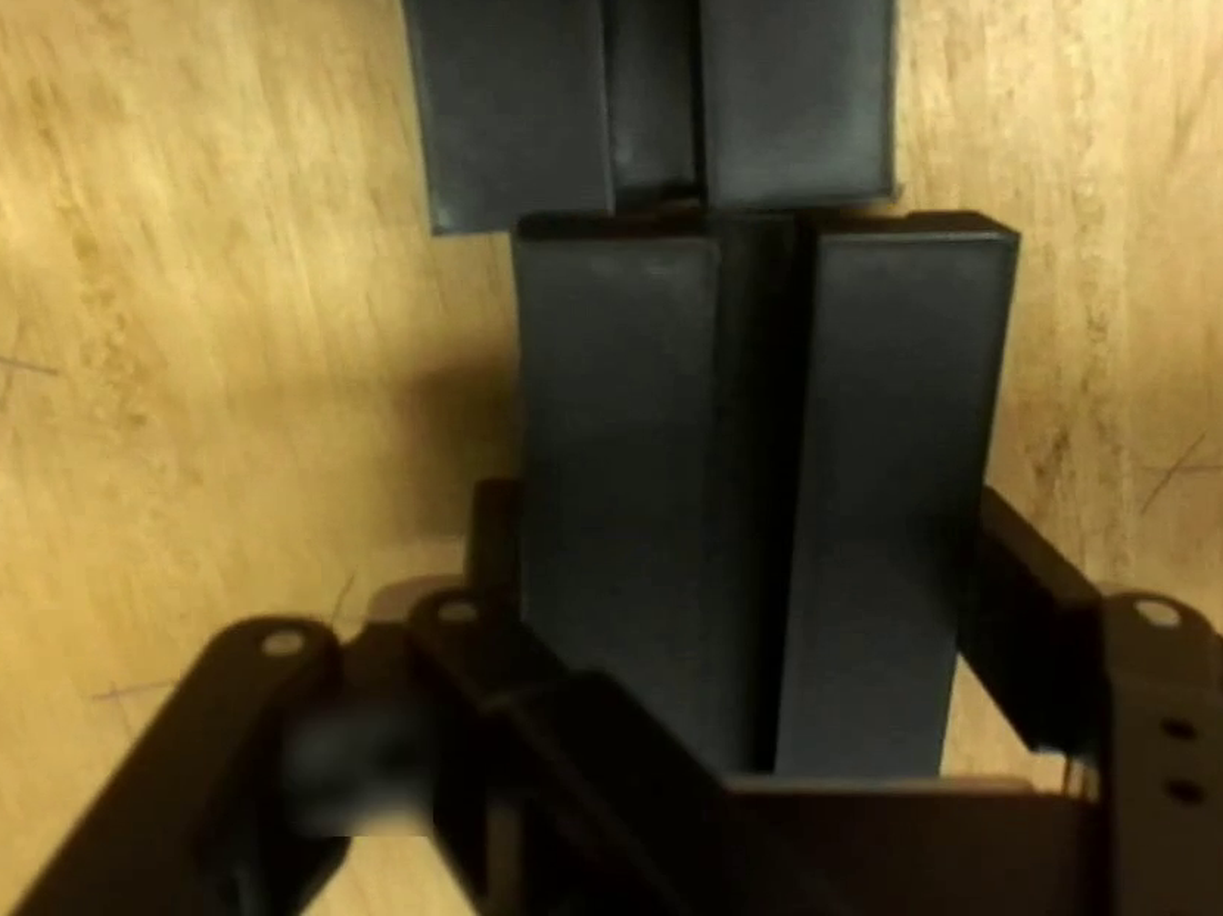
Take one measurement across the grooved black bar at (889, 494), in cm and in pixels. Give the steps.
True size ≈ 2.4 cm
Edge pixels: (802, 488), (978, 502)
Apparent size = sqrt((978 - 802)^2 + (502 - 488)^2) = 177 px
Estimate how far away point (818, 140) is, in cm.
14.2
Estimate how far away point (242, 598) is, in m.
0.186
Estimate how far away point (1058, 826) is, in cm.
9.0
